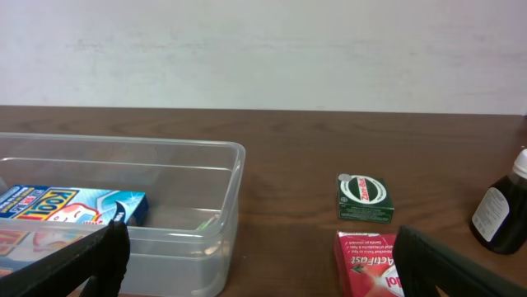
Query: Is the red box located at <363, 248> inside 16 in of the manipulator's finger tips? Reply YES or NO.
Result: YES.
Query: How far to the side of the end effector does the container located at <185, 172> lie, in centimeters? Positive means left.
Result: 9
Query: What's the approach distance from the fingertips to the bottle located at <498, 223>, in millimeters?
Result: 145
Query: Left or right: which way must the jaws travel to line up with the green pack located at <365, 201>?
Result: right
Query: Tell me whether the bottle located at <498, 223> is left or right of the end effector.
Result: right
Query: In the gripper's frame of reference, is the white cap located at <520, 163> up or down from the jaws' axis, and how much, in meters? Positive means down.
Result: 0.05
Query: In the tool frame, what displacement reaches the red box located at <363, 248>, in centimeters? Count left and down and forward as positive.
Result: (-9, 12, 11)
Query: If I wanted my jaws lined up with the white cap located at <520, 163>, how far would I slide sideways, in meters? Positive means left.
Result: -0.25
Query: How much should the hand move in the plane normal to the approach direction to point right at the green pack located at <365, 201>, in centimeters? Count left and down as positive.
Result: (-12, 12)
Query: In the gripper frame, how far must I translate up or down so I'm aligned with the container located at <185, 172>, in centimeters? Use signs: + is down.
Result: 8
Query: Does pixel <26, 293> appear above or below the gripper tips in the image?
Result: Below.
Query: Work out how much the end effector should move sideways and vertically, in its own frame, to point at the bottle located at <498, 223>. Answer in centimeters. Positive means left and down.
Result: (-24, 11)
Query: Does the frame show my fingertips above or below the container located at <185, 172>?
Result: Below.
